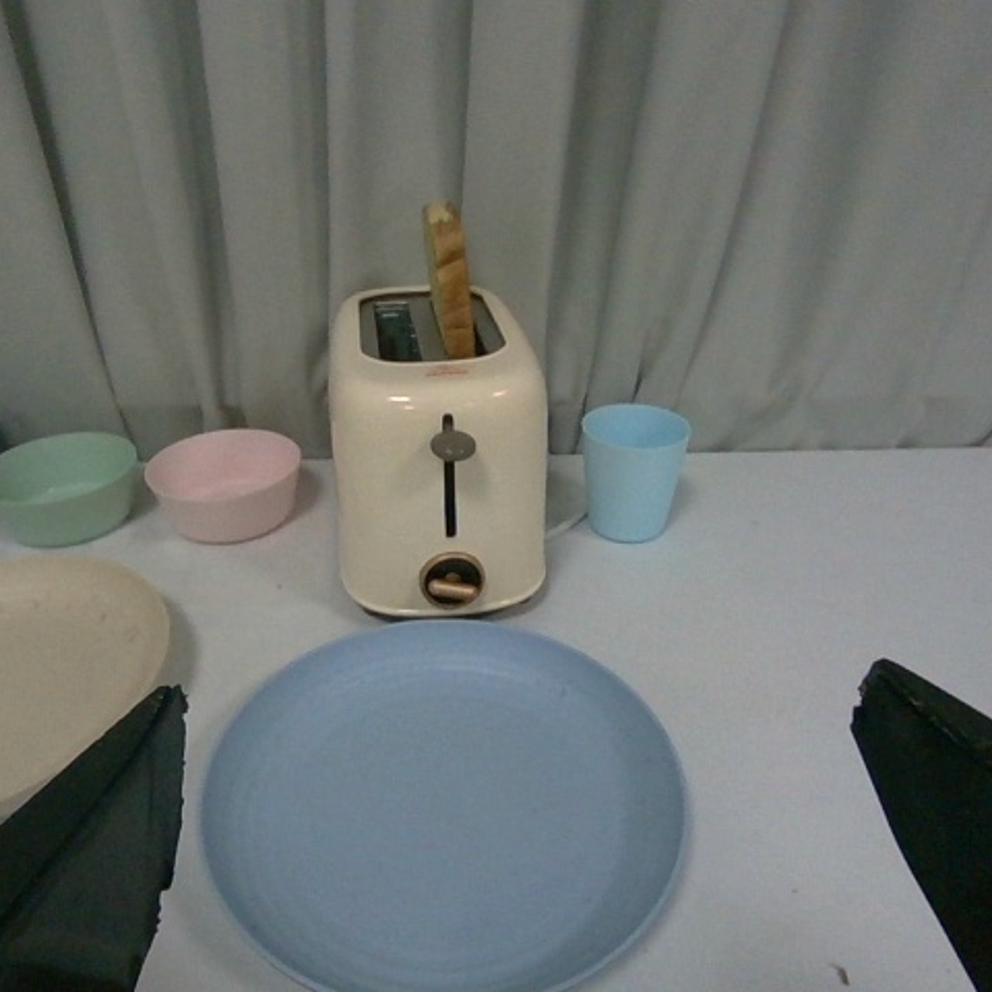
The blue plate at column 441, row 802: how far in front of the fingers, along the direction the hand points? Use inches.

Around 7.7 inches to go.

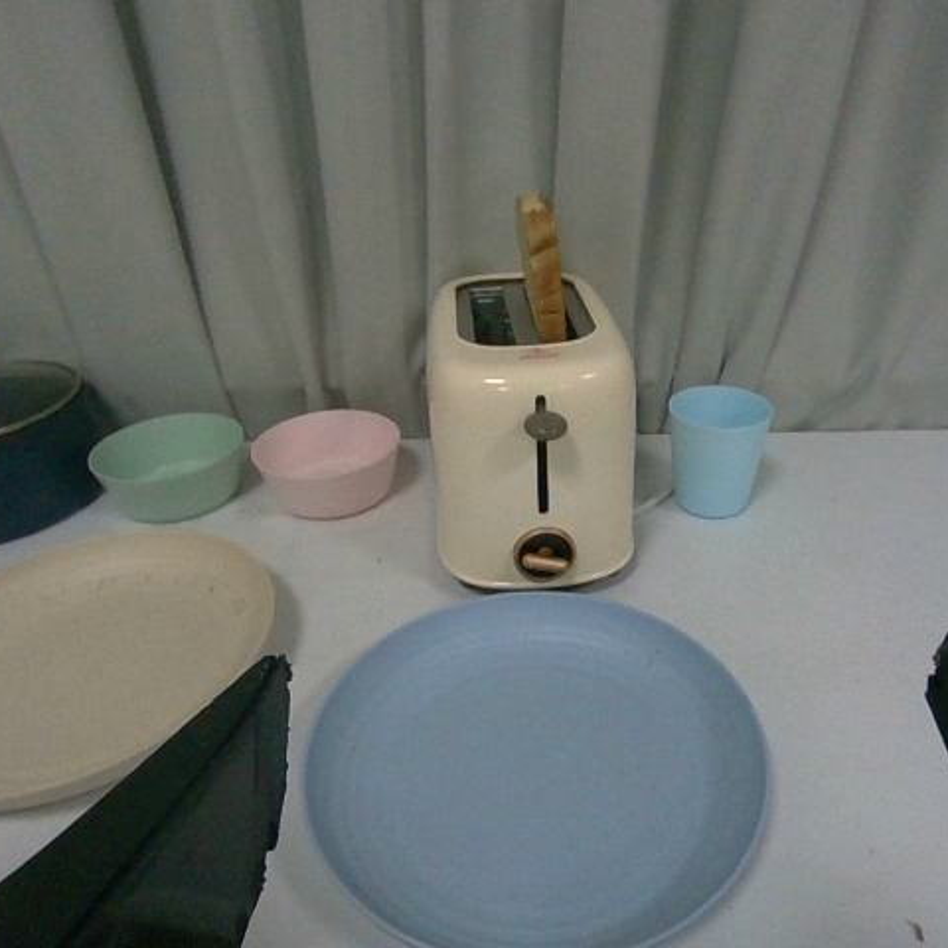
The blue plate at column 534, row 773: how far in front of the fingers, along the direction the hand points? Use inches.

Around 7.5 inches to go.

